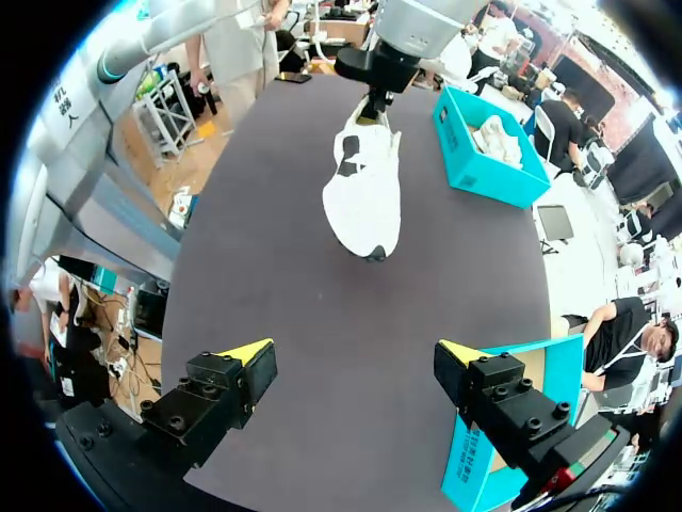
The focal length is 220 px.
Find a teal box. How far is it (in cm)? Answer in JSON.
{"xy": [476, 173], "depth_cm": 46.9}
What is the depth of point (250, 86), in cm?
76.9
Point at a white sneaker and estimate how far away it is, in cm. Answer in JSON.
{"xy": [360, 197], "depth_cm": 29.5}
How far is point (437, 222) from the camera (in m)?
0.49
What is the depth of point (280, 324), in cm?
38.6
